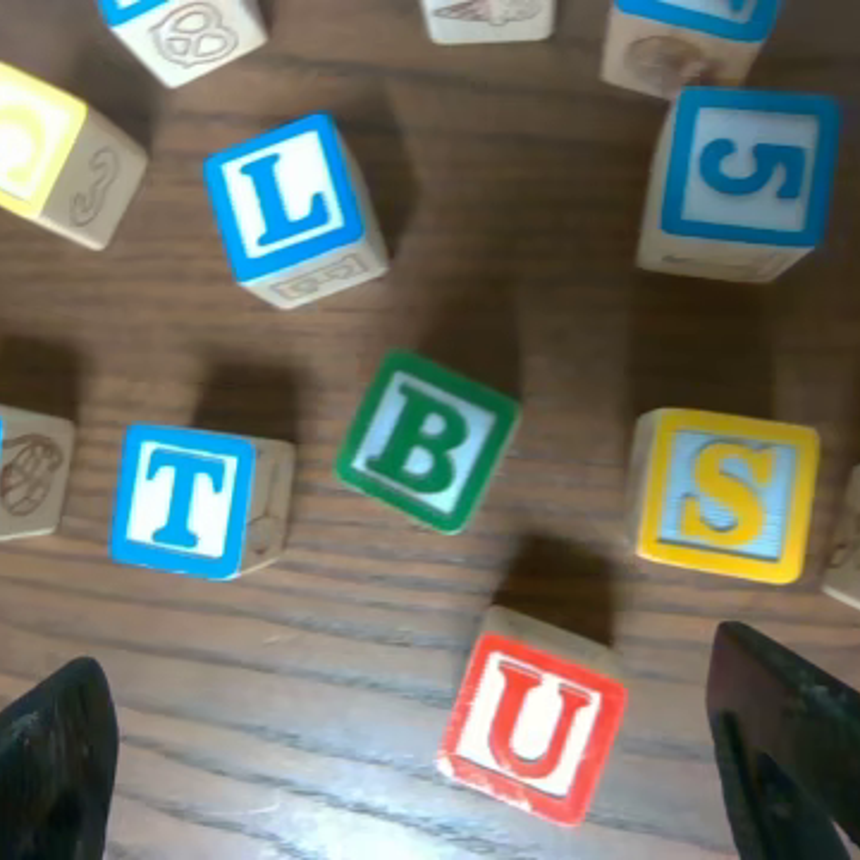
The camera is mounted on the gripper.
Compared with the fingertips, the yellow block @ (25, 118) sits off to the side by 8cm left.
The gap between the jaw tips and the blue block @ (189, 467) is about 9cm.
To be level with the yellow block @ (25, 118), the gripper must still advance 12cm.
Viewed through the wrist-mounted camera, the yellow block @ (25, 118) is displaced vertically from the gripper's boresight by 6cm up.
